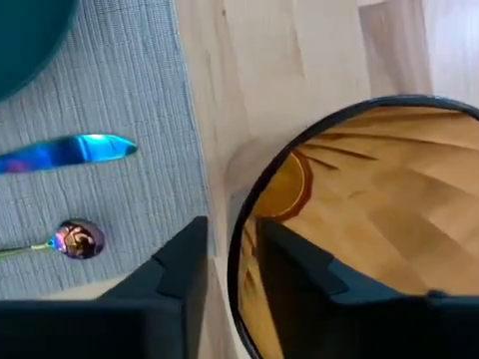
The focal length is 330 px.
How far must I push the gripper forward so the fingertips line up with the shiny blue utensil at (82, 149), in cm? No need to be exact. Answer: 13 centimetres forward.
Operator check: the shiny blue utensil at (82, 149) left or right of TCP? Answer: Pretty sure it's left.
